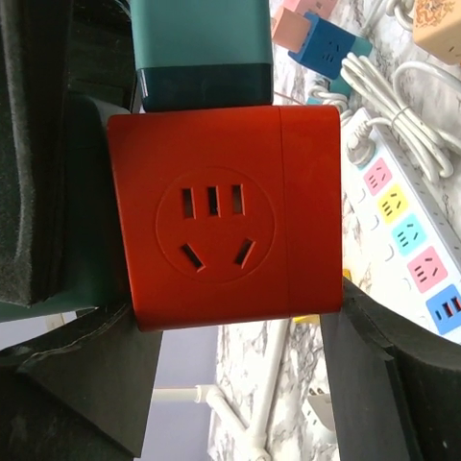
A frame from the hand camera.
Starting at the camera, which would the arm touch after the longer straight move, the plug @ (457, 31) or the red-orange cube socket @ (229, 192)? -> the plug
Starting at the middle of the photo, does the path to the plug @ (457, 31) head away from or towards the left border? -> away from
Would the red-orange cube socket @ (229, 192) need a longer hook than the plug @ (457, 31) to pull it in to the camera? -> no
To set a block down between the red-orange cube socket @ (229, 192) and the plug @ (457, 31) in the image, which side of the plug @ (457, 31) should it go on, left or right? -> left
